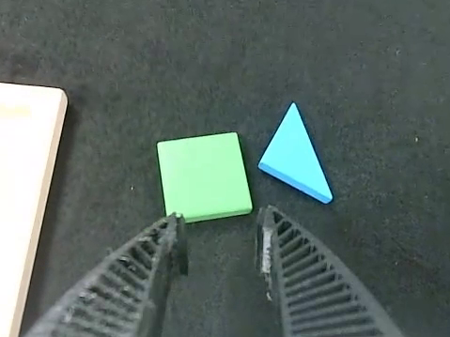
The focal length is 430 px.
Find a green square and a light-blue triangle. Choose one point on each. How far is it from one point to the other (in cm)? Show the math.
Green square: pixel (203, 176), depth ≈ 17.9 cm
Light-blue triangle: pixel (288, 160), depth ≈ 18.5 cm
Offset across the image ≈ 3.7 cm
Depth offset = 18.5 - 17.9 = 0.6 cm
Straight-line distance = sqrt(offset across the image^2 + depth offset^2) = sqrt(3.7^2 + 0.6^2) = 3.7 cm
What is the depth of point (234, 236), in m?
0.18
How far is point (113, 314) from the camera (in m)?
0.09
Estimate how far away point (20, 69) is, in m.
0.20
